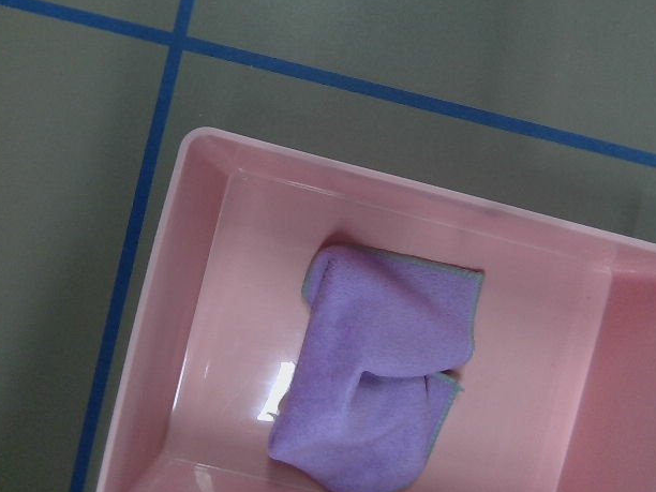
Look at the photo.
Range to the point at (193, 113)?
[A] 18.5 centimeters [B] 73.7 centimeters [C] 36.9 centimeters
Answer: [C] 36.9 centimeters
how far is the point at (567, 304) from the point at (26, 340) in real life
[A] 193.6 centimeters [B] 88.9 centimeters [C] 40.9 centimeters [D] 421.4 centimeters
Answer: [C] 40.9 centimeters
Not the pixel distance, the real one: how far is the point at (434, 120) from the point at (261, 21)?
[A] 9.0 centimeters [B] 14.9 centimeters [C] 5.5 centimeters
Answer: [B] 14.9 centimeters
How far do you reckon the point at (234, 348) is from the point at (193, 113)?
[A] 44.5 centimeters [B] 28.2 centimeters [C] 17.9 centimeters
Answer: [C] 17.9 centimeters
